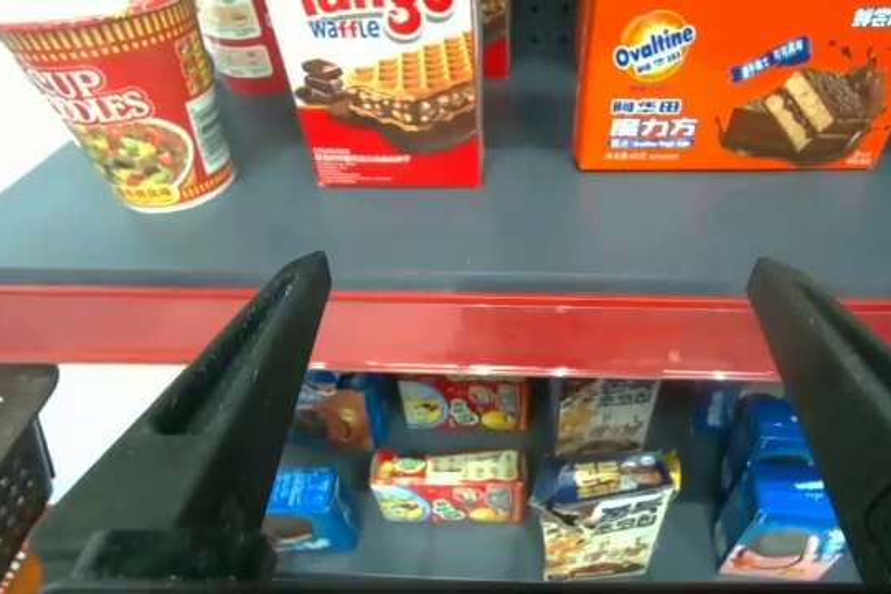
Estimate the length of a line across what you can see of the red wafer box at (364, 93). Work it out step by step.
Actual span: about 9.6 cm
Edges: (292, 93), (479, 93)
Span in pixels = 479 - 292 = 187 px
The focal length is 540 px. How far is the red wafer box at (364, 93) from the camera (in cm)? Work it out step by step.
Distance from the camera = focal length * actual span / span in pixels = 540 * 9.6 / 187 = 27.7 cm
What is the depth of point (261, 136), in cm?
36.2
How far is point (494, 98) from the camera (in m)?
0.400
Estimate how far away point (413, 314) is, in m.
0.252
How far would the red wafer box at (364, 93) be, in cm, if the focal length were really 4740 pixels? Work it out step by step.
Distance from the camera = focal length * actual span / span in pixels = 4740 * 9.6 / 187 = 243.3 cm
